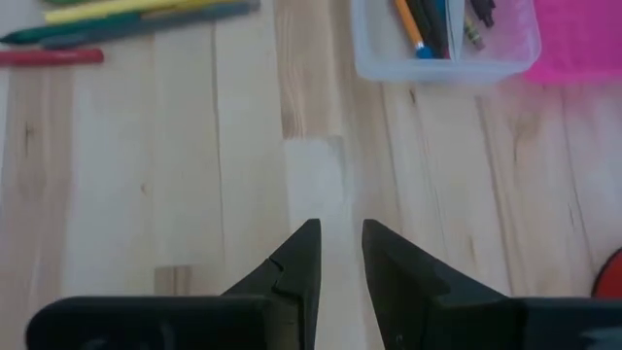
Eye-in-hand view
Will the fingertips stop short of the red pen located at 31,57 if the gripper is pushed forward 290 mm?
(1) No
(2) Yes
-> (1) No
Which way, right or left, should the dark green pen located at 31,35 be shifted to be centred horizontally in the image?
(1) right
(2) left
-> (1) right
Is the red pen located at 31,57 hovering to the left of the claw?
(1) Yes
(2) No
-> (1) Yes
